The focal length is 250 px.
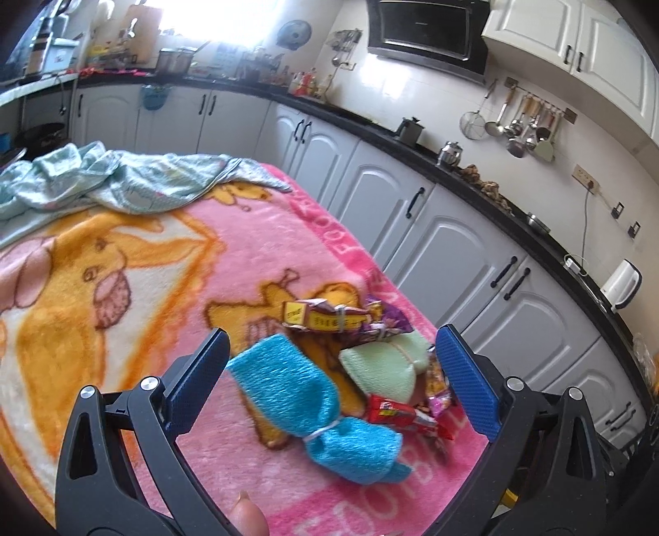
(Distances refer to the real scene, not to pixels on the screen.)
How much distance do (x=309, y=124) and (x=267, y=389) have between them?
1313mm

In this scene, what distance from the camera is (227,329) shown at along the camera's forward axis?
0.23 m

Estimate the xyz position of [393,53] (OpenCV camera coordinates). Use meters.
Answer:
(0.430, -1.387, 1.226)

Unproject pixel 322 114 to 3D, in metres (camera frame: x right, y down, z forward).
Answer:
(-0.035, -0.729, 1.103)

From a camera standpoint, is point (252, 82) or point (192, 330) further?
point (252, 82)

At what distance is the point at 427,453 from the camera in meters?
0.20

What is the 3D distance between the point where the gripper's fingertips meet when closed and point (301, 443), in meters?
0.13

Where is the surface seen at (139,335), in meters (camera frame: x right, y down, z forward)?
(-0.178, 0.068, 0.182)

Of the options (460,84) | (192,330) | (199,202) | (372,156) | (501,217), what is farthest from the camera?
(460,84)

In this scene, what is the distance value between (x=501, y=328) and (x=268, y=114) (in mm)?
1713

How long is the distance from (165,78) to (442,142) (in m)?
1.60

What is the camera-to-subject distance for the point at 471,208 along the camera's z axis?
2.356ft

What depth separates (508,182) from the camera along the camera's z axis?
1.01 metres

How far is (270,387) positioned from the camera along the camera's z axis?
174 mm

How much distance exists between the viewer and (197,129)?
1217mm

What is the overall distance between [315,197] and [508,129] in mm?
1098

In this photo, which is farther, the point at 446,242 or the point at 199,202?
the point at 446,242

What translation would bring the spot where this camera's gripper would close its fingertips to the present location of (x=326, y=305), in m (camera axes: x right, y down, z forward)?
(-0.002, 0.010, 0.130)

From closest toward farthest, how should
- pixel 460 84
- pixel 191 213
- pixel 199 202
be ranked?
pixel 191 213 < pixel 199 202 < pixel 460 84

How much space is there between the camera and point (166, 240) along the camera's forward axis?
28.9 cm

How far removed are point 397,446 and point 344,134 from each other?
1.15 meters

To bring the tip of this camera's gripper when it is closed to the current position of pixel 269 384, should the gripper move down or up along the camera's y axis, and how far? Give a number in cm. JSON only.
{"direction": "down", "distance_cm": 5.9}

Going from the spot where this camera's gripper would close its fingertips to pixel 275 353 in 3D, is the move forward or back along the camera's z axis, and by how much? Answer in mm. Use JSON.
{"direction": "forward", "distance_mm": 61}

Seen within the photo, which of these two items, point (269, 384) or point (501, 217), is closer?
point (269, 384)

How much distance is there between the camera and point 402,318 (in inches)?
10.96

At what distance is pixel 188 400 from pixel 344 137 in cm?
116.1

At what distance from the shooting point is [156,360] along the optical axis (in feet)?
0.57
